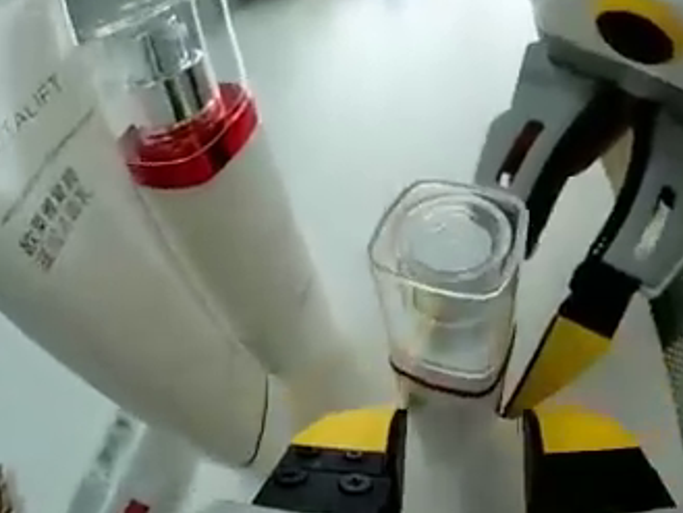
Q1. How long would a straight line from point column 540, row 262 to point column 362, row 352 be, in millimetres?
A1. Straight line: 106mm.

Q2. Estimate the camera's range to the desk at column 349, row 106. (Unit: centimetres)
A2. The desk at column 349, row 106 sits about 36.7cm away.

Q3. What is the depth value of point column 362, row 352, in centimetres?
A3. About 20.6cm.

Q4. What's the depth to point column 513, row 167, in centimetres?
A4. The depth is 14.6cm.

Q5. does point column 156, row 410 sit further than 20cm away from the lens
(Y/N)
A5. N

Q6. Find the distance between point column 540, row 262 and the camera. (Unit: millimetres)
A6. The depth is 217mm.

